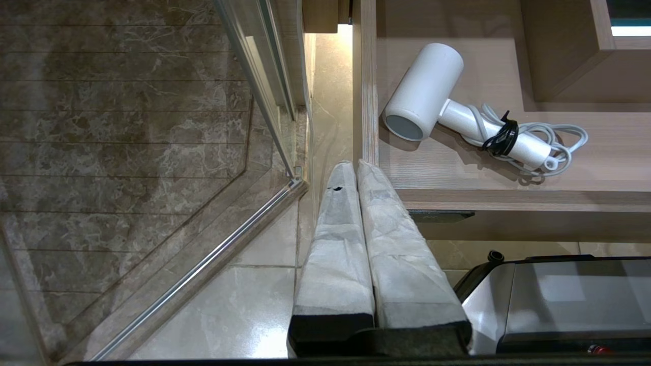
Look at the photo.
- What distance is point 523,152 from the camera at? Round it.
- 40 cm.
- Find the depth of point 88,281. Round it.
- 66 cm.
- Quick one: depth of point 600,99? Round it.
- 47 cm.
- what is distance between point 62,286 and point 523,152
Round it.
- 82 cm.
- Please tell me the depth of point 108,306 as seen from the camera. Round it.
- 64 cm.
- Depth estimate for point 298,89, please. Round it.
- 65 cm.
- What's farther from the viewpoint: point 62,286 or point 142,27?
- Point 142,27.
